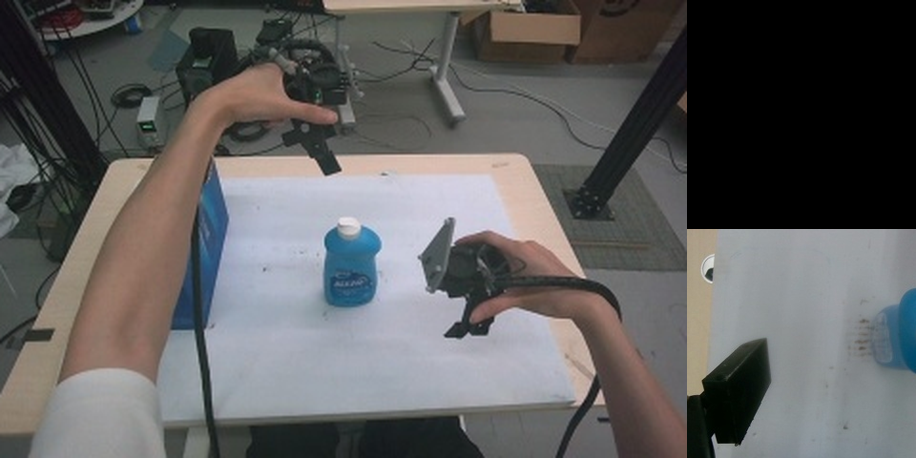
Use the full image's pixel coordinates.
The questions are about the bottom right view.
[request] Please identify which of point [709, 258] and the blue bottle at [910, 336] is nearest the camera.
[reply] The blue bottle at [910, 336], it seems.
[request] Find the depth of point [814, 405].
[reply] I'd estimate 0.348 m.
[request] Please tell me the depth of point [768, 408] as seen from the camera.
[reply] 0.360 m from the camera.
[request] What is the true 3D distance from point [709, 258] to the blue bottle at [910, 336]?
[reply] About 0.385 m, straight-line.
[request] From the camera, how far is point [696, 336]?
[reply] Maybe 0.406 m.
